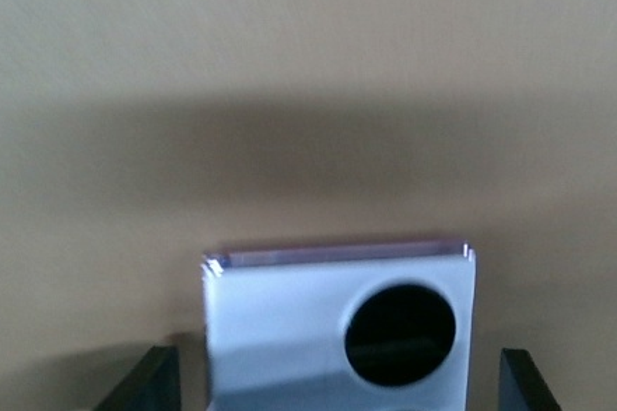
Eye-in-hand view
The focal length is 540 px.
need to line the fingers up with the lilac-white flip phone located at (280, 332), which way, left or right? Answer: left
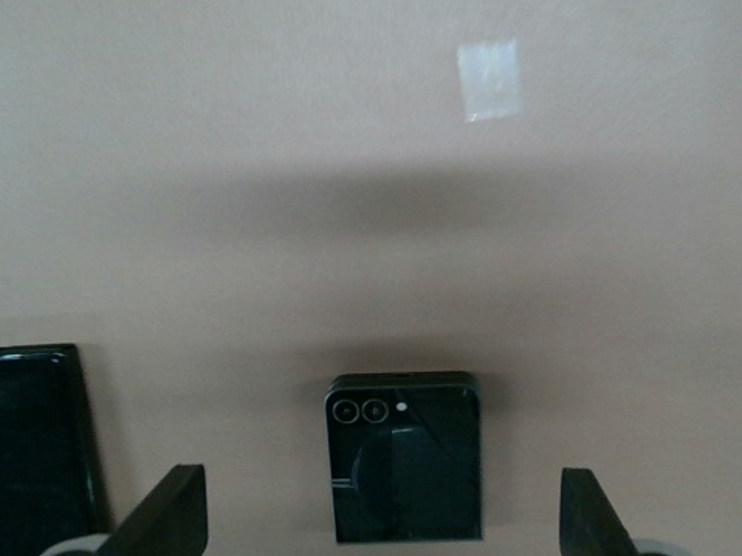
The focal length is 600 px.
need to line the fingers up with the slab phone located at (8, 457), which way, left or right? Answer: left
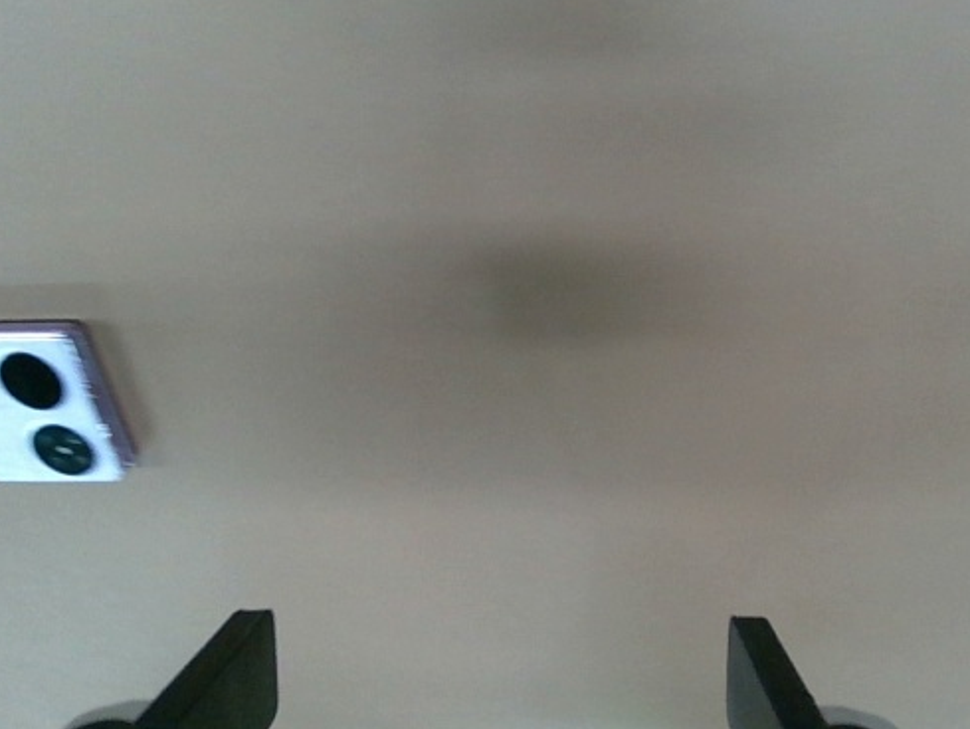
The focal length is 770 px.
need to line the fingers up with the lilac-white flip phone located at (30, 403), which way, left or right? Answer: left
